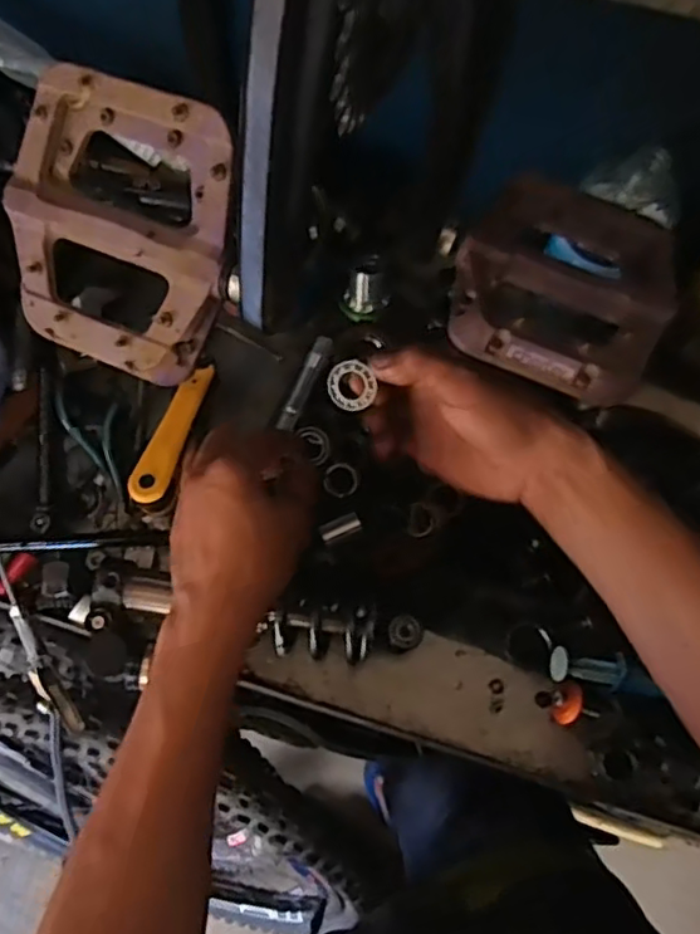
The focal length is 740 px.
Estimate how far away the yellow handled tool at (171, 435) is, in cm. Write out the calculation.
Edge pixels: (209, 364), (139, 506)
Actual size across the view ≈ 12.3 cm
Apparent size = √((209 - 139)² + (506 - 364)²) = 158 px
Distance from the camera = focal length · actual size / apparent size = 740 · 12.3 / 158 = 57.6 cm
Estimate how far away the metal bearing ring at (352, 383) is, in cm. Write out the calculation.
Edge pixels: (352, 359), (352, 413)
Actual size across the view ≈ 3.3 cm
Apparent size = 413 - 359 = 54 px
Distance from the camera = focal length · actual size / apparent size = 740 · 3.3 / 54 = 45.2 cm
